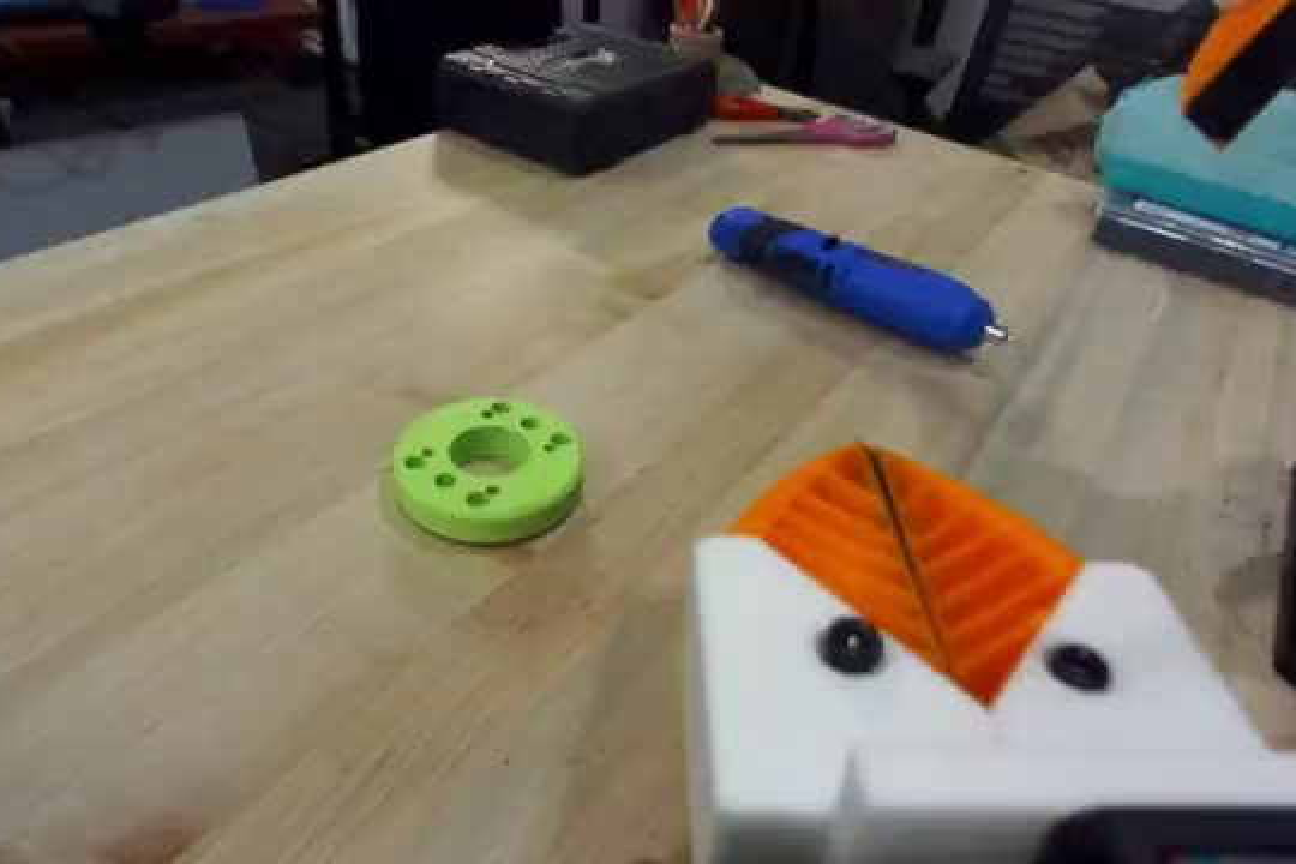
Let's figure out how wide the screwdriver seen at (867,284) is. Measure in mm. 44
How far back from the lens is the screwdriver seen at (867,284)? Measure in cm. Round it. 57
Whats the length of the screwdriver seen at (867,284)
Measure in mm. 221
